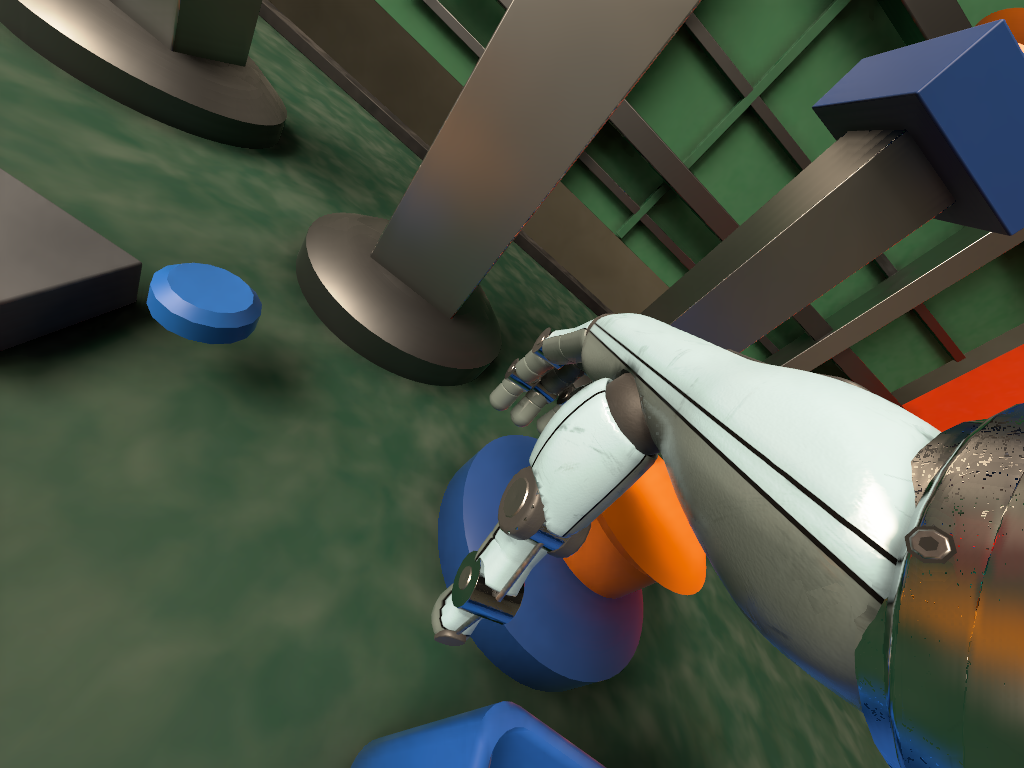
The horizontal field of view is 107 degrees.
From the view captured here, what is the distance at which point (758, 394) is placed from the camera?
6.7 centimetres

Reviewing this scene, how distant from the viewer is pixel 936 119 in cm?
33.1

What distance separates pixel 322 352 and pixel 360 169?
0.430 meters

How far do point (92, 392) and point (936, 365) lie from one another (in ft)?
8.067

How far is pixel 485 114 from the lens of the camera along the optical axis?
0.971 ft

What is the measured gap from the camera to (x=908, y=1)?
0.989 m

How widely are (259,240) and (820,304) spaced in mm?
1915

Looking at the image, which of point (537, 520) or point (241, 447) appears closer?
point (537, 520)

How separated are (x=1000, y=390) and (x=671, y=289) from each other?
6.042ft

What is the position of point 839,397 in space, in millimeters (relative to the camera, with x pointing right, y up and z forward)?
(53, -2, 61)

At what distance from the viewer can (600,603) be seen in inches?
11.37

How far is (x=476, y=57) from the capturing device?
1.288 metres

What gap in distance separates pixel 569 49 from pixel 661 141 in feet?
3.929

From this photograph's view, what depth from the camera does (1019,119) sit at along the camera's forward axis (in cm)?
32.3

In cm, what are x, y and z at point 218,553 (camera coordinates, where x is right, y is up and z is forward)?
(-15.4, -8.9, 19.9)

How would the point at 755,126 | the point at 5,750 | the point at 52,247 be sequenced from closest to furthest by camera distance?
the point at 5,750
the point at 52,247
the point at 755,126

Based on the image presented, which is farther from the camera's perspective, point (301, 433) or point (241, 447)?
point (301, 433)

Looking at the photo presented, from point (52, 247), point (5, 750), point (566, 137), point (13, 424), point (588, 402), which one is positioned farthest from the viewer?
point (566, 137)

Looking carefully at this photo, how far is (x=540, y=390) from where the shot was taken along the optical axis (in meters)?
0.243

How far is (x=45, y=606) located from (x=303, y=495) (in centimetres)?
10.7

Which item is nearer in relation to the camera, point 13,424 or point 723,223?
point 13,424

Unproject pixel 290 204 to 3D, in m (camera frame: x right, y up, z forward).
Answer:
(-0.251, 0.203, 0.429)

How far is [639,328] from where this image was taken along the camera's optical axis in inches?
4.72
